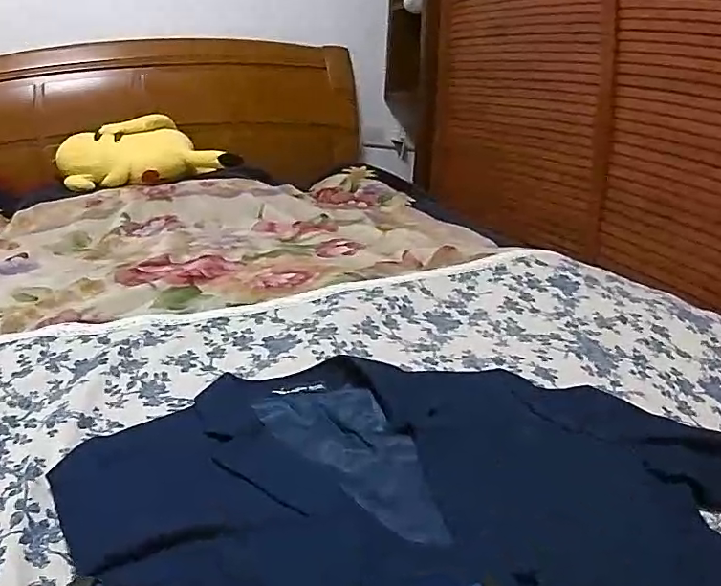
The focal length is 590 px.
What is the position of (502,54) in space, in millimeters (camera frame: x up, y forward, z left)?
(618, 1389, -364)

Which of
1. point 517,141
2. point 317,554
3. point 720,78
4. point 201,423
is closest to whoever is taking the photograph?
point 317,554

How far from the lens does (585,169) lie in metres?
1.18

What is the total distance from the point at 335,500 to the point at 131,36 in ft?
5.67

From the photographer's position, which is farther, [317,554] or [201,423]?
[201,423]

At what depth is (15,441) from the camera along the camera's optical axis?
0.41 meters

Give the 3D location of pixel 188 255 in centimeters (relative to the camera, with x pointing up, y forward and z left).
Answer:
(7.5, 104.7, 30.8)

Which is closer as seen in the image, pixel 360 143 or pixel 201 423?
pixel 201 423

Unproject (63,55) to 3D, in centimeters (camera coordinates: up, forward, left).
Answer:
(77.1, 152.7, 84.1)

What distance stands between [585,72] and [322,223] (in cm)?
67.4

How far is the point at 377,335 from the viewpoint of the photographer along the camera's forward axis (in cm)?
68.8

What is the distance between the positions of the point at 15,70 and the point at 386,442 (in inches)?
64.90

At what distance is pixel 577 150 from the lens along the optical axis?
1.20 meters

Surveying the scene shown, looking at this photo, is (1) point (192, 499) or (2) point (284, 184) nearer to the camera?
(1) point (192, 499)

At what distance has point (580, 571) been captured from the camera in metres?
0.32

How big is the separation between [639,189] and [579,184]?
6.57 inches

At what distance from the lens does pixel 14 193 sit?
1365mm

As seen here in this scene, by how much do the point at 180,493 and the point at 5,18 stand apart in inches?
69.13

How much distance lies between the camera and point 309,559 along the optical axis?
31.8 cm

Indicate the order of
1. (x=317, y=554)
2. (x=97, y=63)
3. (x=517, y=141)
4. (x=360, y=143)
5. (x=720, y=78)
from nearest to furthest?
(x=317, y=554) < (x=720, y=78) < (x=517, y=141) < (x=97, y=63) < (x=360, y=143)

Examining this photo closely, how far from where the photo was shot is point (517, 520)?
0.37 meters

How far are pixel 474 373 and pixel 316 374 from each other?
153 mm

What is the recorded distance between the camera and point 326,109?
1881 millimetres
